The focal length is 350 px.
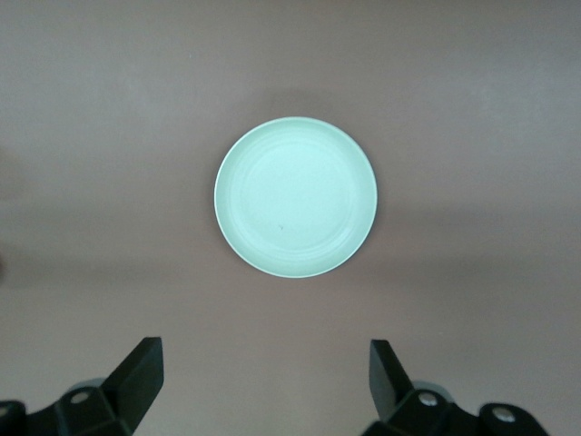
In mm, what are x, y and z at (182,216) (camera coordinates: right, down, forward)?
(-165, -4, 522)

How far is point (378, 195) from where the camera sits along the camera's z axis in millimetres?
508

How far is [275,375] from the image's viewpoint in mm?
575

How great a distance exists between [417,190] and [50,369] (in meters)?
0.659

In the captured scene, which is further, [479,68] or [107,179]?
[107,179]

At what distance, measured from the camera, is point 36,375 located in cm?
58.6

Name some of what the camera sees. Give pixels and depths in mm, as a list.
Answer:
- pale green plate (296, 197): 507 mm

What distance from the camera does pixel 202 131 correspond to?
49.5 cm

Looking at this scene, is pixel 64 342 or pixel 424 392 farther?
pixel 64 342

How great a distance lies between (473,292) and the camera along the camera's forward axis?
1.759 feet

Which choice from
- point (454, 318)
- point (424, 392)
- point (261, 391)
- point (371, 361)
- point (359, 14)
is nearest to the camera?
point (424, 392)

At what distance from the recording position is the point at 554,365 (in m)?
0.558

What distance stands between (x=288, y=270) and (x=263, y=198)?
0.111 m

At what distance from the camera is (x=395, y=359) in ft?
0.424

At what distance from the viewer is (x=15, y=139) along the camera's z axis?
503mm

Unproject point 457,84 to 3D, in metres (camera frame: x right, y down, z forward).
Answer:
(0.225, -0.184, 0.474)

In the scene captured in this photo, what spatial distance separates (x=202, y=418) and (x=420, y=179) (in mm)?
529

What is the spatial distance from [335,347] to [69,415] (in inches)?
19.83
